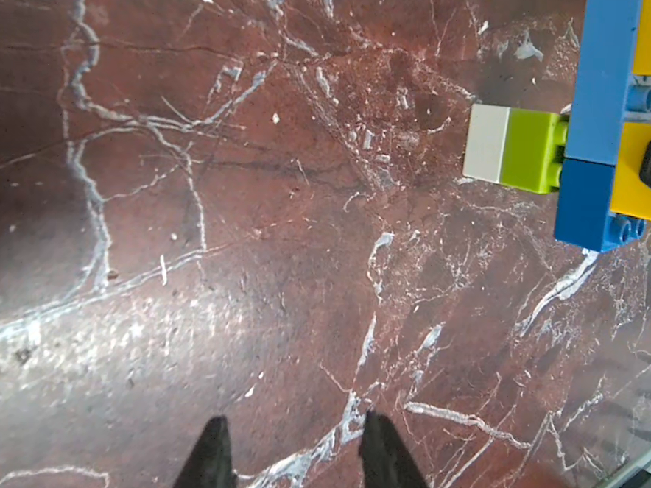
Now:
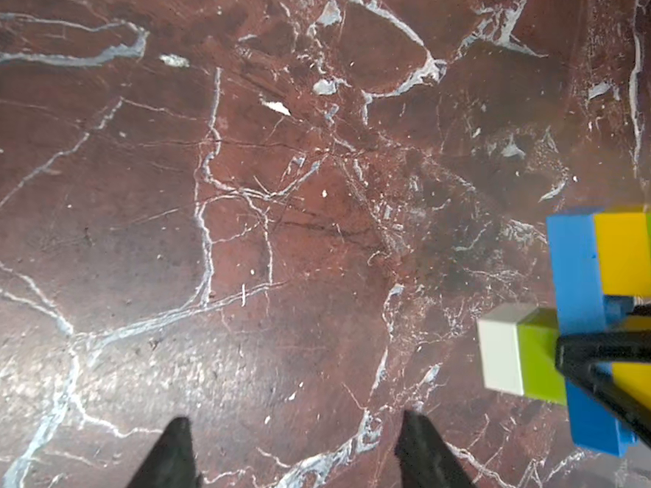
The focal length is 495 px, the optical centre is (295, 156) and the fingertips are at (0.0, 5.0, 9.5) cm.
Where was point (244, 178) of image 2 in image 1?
[145, 101]
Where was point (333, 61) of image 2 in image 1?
out of view
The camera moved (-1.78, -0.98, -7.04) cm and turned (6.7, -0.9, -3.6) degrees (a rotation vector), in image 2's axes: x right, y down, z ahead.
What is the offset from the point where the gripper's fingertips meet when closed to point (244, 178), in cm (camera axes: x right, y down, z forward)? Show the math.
Same point in image 1: (145, 101)
Lens distortion: small
Without the rotation = (145, 101) rotated by (-6.7, 0.9, 3.6) degrees = (156, 150)
Disparity in x = 156 − 244 = -88 px
Pixels from centre = 156 − 295 = -139 px
Depth = (focal length × move right − pixels from centre × move ahead) ÷ disparity = (495 × (-1.78) − (-139) × (-7.04)) ÷ (-88) = (-881.1 − 978.56) ÷ (-88) = -1859.66 ÷ (-88) = 21.1 cm
Right of the camera = (x − centre x) × depth ÷ focal length = (244 − 295) × 21.1 ÷ 495 = -2.2 cm
Down from the camera = (y − centre y) × depth ÷ focal length = (178 − 156) × 21.1 ÷ 495 = 0.9 cm
Offset = (right, down, depth) − fingertips = (-2.2, 0.9, 21.1) − (0.0, 5.0, 9.5) = (-2.2, -4.1, 11.6) cm
Between the fingers? no
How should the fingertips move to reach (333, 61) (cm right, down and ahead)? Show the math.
Same point in image 1: out of view, so can't triangulate
Depth by eye ≈ 23.4 cm
Right of the camera ≈ 1.8 cm
Down from the camera ≈ -4.2 cm
Offset = (right, down, depth) − fingertips = (1.8, -4.2, 23.4) − (0.0, 5.0, 9.5) = (1.8, -9.2, 13.9) cm
Between the fingers? no
